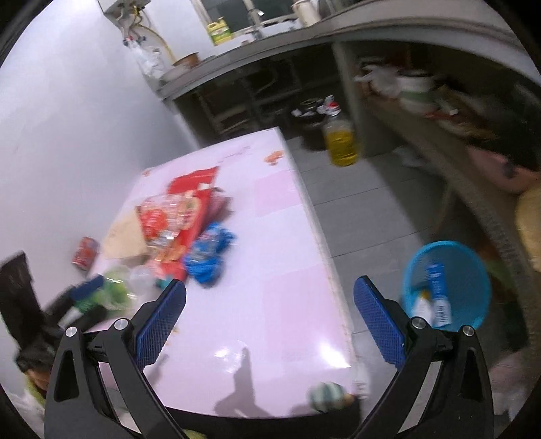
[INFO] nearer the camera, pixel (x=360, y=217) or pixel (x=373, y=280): pixel (x=373, y=280)
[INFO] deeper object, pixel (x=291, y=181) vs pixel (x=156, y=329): pixel (x=291, y=181)
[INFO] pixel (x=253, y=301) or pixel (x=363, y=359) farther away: pixel (x=363, y=359)
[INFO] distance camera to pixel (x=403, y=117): 21.9 inches
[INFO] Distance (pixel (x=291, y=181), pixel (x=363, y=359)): 21.3 inches
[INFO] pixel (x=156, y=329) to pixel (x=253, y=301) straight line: 5.9 inches
